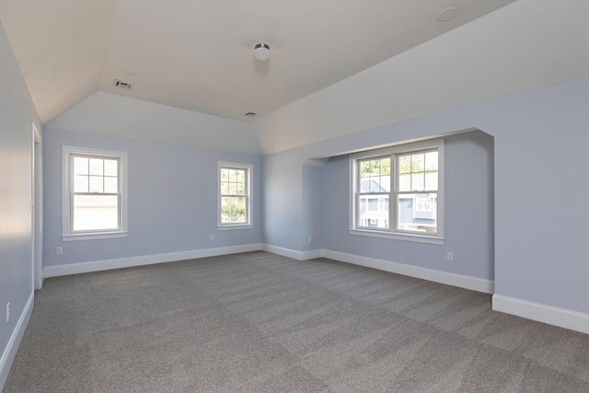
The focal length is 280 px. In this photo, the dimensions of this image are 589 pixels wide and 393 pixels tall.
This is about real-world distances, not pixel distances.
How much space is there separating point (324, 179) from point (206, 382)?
187 inches

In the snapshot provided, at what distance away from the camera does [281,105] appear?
5027 millimetres

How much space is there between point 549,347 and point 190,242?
5687mm

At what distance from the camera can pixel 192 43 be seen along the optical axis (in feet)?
10.0

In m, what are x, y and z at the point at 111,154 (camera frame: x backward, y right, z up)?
(-5.17, -3.31, 0.77)

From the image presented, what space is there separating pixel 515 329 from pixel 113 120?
623 centimetres

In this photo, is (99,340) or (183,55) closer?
(99,340)

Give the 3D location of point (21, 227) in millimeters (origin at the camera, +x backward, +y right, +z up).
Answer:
(-2611, -2501, -287)

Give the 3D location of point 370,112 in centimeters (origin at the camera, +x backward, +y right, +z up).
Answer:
(-424, 113, 125)

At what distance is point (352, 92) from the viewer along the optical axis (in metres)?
4.08

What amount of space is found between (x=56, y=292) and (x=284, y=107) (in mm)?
4376

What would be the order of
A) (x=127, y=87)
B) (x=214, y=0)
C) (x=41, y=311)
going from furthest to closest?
(x=127, y=87) > (x=41, y=311) > (x=214, y=0)

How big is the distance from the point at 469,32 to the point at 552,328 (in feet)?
9.74

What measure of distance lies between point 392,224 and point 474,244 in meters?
1.32

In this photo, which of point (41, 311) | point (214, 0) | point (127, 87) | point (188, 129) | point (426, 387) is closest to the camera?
point (426, 387)

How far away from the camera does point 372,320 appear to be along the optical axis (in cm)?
294

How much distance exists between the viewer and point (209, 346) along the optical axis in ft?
8.00

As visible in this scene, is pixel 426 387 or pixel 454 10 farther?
pixel 454 10

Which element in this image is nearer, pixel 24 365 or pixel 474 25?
pixel 24 365

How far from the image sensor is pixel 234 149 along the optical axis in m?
6.55

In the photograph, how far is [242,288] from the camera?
405cm

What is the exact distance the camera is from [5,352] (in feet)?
6.56

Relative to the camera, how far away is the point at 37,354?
2.29m
